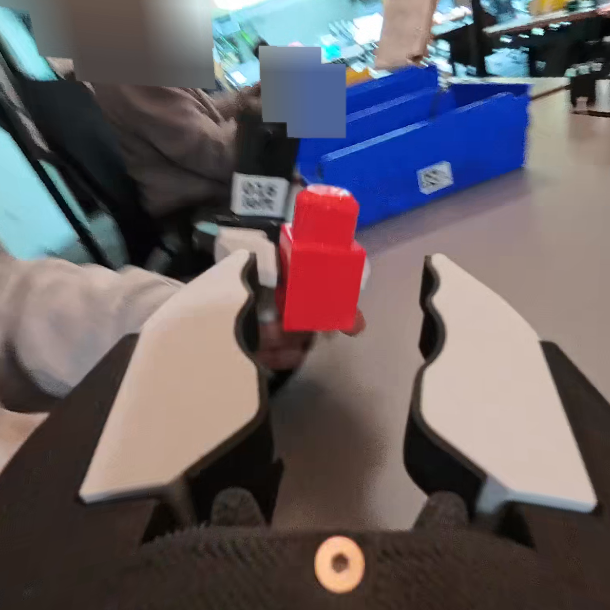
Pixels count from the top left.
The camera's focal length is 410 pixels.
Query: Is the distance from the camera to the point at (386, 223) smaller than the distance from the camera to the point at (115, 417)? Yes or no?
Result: no
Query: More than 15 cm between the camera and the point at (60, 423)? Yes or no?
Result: no
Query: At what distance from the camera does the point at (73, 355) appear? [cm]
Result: 36.7
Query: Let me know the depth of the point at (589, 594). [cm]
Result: 4.8
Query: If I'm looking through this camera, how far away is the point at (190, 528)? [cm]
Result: 7.2
